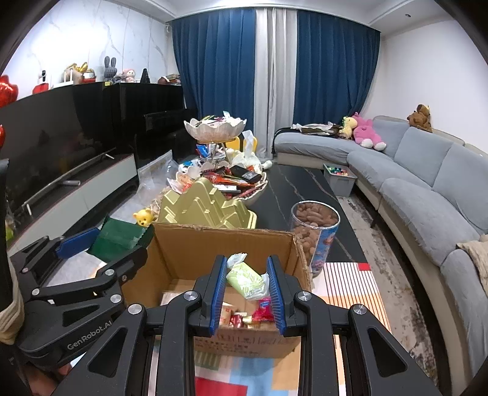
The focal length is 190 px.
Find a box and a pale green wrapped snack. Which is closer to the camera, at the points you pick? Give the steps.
Box: pixel (213, 247), depth ≈ 29.0 cm
Pale green wrapped snack: pixel (245, 279), depth ≈ 11.2 cm
Depths: 11.2 < 29.0
Answer: pale green wrapped snack
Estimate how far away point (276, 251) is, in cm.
28.4
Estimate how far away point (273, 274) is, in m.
0.101
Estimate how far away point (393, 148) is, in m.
1.513
